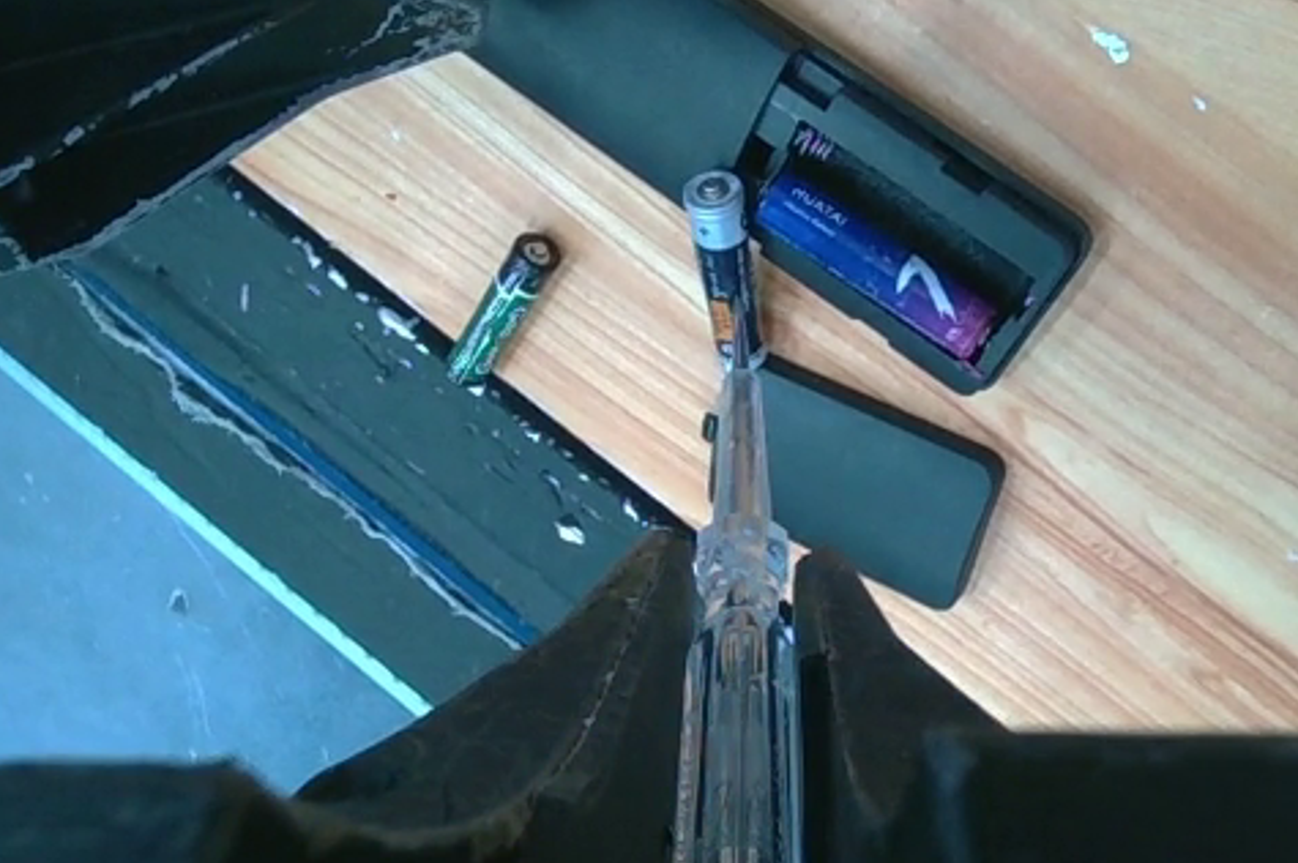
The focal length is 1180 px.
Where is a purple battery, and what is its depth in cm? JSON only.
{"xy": [796, 214], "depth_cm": 19.5}
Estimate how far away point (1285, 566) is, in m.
0.200
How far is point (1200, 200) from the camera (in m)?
0.178
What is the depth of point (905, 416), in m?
0.220
